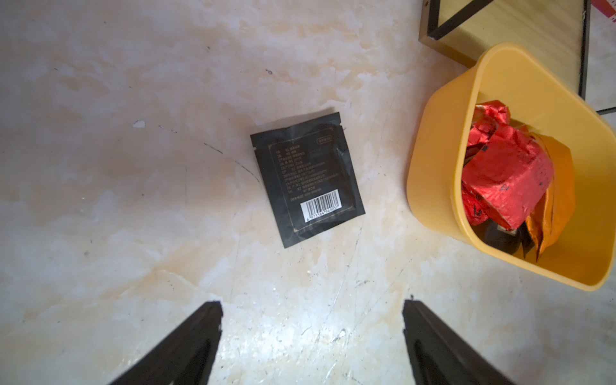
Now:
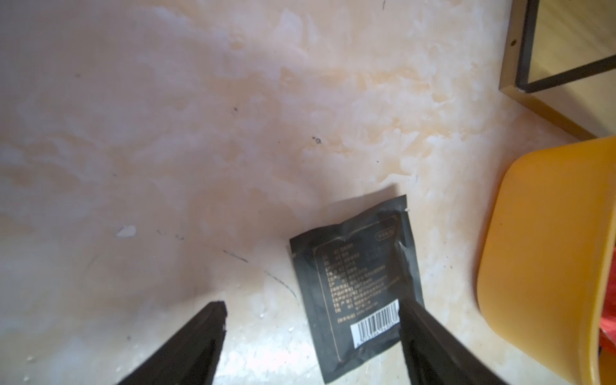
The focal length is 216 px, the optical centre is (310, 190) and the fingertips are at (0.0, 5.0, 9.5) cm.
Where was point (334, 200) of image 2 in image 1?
[285, 115]
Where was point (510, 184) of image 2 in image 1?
[426, 109]
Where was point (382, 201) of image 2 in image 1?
[320, 116]
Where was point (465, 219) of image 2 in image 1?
[395, 138]
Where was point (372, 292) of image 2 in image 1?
[315, 180]
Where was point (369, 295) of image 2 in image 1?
[313, 182]
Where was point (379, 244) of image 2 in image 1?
[319, 147]
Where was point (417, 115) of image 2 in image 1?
[348, 57]
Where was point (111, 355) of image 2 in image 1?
[131, 205]
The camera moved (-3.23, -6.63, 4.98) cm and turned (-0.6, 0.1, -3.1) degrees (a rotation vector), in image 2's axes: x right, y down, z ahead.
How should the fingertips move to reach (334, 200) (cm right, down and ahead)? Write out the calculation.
Match in image 1: (285, 115)
Lens distortion: small, but non-square pixels can throw off triangulation
Depth ≈ 12.8 cm
Right of the camera = (x − centre x) × depth ÷ focal length = (334 − 310) × 12.8 ÷ 216 = 1.4 cm
Down from the camera = (y − centre y) × depth ÷ focal length = (200 − 190) × 12.8 ÷ 216 = 0.6 cm
Offset = (right, down, depth) − fingertips = (1.4, 0.6, 12.8) − (0.0, 5.0, 9.5) = (1.4, -4.4, 3.3) cm
Would the fingertips close on that exact spot? no
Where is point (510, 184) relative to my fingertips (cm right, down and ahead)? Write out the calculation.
Match in image 1: (426, 109)
Lens distortion: small
With the camera's turn undone = (426, 109) rotated by (0.6, -0.1, 3.1) degrees = (430, 113)
Shift in x = 430 − 510 = -80 px
Pixels from centre = 430 − 310 = 120 px
Depth = (focal length × move right − pixels from centre × move ahead) ÷ shift = (216 × (-3.23) − 120 × 4.98) ÷ (-80) = (-697.68 − 597.6) ÷ (-80) = -1295.28 ÷ (-80) = 16.2 cm
Right of the camera = (x − centre x) × depth ÷ focal length = (510 − 310) × 16.2 ÷ 216 = 15.0 cm
Down from the camera = (y − centre y) × depth ÷ focal length = (184 − 190) × 16.2 ÷ 216 = -0.4 cm
Offset = (right, down, depth) − fingertips = (15.0, -0.4, 16.2) − (0.0, 5.0, 9.5) = (15.0, -5.4, 6.7) cm
Would the fingertips close on that exact spot? no
